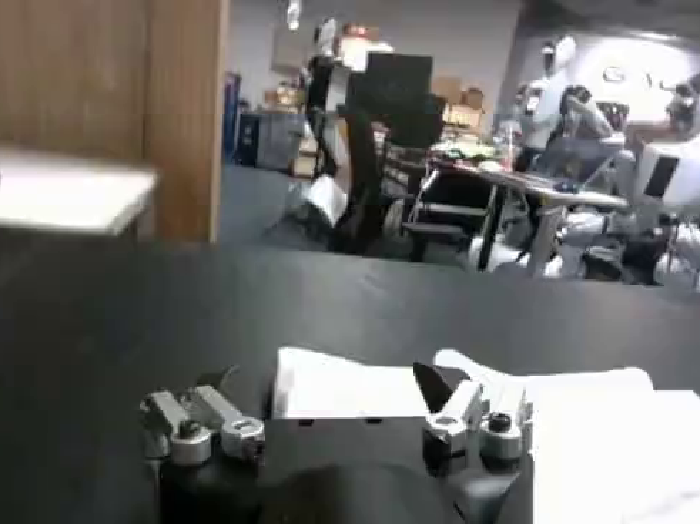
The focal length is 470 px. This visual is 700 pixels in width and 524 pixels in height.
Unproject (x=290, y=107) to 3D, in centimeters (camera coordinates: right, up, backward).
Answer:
(-82.1, 210.1, -634.0)

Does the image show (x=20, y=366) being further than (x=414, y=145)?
No

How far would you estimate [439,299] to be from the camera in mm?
543

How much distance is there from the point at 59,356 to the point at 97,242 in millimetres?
251

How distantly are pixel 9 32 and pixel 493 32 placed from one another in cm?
687.4

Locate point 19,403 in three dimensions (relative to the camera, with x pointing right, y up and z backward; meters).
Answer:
(-0.200, -0.086, -0.266)

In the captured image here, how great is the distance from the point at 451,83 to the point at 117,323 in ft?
23.86

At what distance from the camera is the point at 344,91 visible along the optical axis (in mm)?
3266

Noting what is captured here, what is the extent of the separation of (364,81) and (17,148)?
1.73 m

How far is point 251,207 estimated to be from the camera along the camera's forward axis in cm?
435.8

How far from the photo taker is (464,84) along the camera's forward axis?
6996 mm

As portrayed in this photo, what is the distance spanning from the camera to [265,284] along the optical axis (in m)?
0.50

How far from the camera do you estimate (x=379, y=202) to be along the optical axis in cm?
168.6

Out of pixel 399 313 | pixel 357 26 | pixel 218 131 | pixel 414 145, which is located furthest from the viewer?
pixel 357 26

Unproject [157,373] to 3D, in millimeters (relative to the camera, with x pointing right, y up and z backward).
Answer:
(-135, -79, -319)

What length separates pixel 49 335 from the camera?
0.34m

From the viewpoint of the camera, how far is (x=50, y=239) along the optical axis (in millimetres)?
519

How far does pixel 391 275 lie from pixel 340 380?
10.89 inches

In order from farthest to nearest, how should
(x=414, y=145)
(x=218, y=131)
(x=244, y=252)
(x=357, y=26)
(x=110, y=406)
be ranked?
1. (x=357, y=26)
2. (x=414, y=145)
3. (x=218, y=131)
4. (x=244, y=252)
5. (x=110, y=406)

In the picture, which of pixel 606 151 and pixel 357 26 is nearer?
pixel 606 151

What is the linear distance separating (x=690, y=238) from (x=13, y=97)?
2.11 m

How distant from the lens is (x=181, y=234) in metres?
1.12
